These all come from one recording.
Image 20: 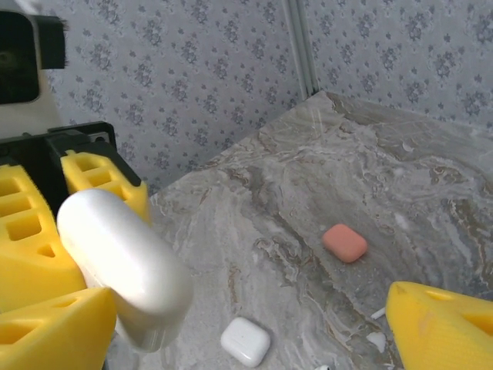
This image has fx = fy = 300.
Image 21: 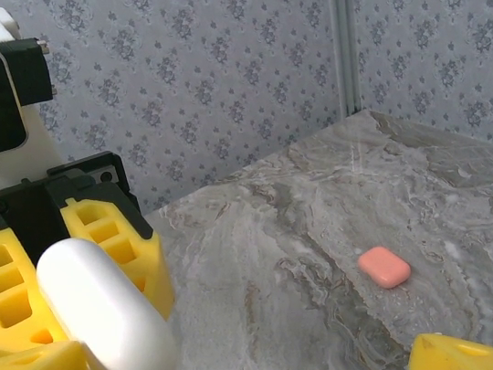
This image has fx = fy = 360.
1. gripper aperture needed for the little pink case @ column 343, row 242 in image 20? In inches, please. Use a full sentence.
The little pink case @ column 343, row 242 in image 20 has a width of 2.4 in.
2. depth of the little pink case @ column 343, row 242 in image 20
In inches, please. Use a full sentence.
The depth at the little pink case @ column 343, row 242 in image 20 is 16.5 in.
